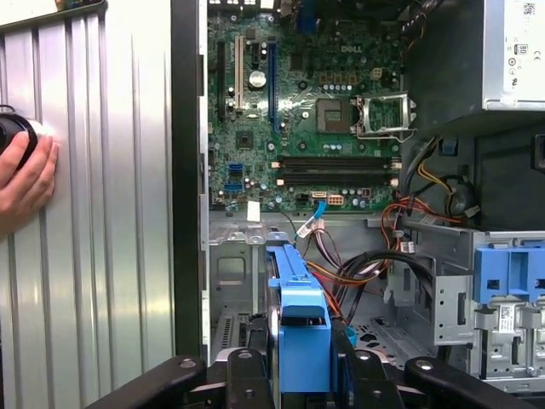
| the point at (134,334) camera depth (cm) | 43 |
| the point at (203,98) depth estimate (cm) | 26 |
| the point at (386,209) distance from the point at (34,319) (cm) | 46 |
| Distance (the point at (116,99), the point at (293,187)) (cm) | 25 |
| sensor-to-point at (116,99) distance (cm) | 42 |
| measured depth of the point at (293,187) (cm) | 42 |
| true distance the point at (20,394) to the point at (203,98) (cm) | 45 |
